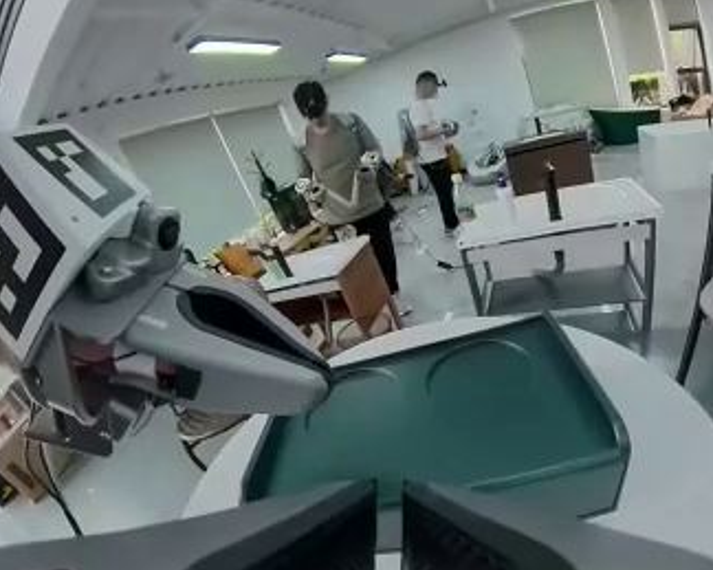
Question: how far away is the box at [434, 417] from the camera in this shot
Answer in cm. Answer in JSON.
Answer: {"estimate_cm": 20.6}

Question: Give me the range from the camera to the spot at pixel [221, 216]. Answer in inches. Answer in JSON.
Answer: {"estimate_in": 185.1}

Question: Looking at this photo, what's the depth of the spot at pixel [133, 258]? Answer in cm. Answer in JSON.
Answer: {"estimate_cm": 14.3}

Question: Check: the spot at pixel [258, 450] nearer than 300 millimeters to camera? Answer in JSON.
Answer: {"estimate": true}

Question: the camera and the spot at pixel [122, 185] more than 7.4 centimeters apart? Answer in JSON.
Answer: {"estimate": true}

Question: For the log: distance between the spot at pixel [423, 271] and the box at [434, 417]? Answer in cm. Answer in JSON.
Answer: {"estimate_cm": 277.9}

